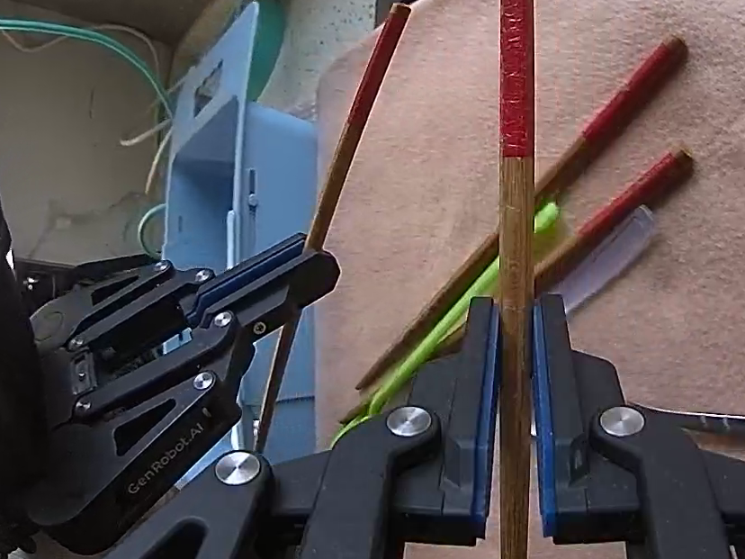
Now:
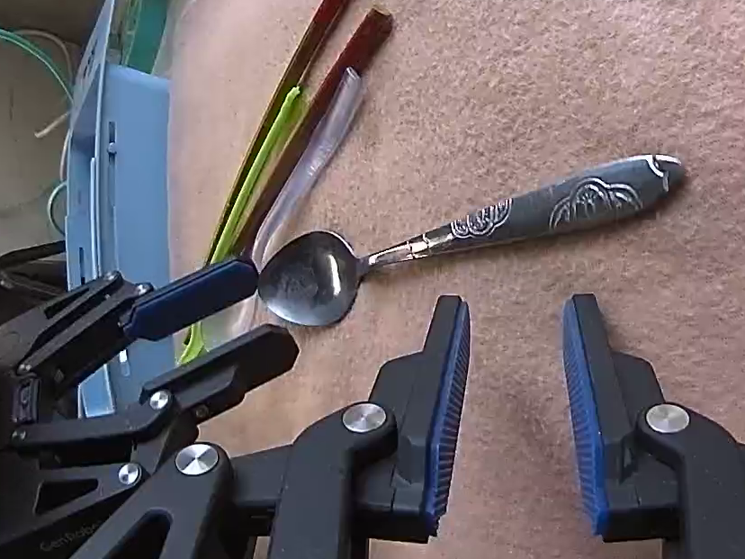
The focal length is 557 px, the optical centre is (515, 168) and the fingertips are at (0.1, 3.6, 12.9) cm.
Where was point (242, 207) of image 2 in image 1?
[459, 314]
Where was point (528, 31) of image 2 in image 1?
out of view
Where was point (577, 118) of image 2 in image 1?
out of view
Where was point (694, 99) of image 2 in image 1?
out of view
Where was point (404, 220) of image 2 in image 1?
[703, 372]
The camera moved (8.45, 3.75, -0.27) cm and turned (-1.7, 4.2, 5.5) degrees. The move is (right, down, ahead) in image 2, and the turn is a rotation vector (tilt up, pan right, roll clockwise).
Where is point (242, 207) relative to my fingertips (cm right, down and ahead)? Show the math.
In image 1: (459, 314)
Lens distortion: too large to triangulate
Depth by eye ≈ 21.7 cm
Right of the camera ≈ -11.7 cm
Down from the camera ≈ 1.7 cm
Offset = (right, down, depth) - fingertips = (-11.7, 1.7, 21.7) - (0.1, 3.6, 12.9) = (-11.8, -1.9, 8.8) cm
Between the fingers? no
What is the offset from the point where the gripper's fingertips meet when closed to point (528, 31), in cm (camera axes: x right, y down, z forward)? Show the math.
In image 1: out of view, so can't triangulate
Depth by eye ≈ 14.0 cm
Right of the camera = (x - centre x) × depth / focal length = (528 - 515) × 14.0 / 557 = 0.3 cm
Down from the camera = (y - centre y) × depth / focal length = (31 - 168) × 14.0 / 557 = -3.4 cm
Offset = (right, down, depth) - fingertips = (0.3, -3.4, 14.0) - (0.1, 3.6, 12.9) = (0.2, -7.0, 1.1) cm
Between the fingers? no
